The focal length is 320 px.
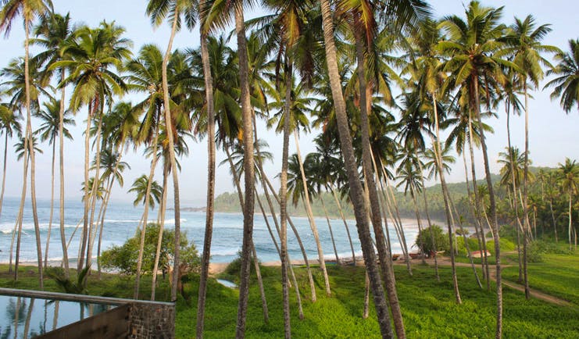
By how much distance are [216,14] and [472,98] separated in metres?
11.6

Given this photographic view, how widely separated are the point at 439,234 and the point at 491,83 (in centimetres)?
2490

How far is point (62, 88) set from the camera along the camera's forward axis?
1465 centimetres

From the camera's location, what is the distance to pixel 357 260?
3569cm

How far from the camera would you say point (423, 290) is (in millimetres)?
17453

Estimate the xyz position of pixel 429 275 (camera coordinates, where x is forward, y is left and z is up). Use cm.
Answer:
(2264, -1003, -759)

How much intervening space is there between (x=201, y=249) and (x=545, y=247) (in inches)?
2092

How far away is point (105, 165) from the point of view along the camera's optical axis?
27.8m

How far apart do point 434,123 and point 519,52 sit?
571 centimetres

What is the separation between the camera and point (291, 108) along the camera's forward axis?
1741 centimetres

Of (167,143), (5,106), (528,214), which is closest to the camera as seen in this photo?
(167,143)

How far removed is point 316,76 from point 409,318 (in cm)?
1049

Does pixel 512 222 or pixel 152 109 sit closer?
pixel 152 109

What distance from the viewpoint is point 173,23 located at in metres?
11.4

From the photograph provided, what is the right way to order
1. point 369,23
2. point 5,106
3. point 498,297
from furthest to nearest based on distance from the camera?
point 5,106
point 498,297
point 369,23

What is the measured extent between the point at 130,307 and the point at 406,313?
1135 cm

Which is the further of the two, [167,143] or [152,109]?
[167,143]

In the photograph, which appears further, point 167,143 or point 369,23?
point 167,143

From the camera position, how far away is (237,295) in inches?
739

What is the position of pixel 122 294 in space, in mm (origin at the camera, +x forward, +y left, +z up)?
(17984, 9527, -7101)

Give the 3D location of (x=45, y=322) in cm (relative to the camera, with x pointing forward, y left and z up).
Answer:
(501, 387, -244)

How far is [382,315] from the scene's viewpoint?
5.59m

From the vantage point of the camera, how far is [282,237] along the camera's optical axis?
10773 millimetres
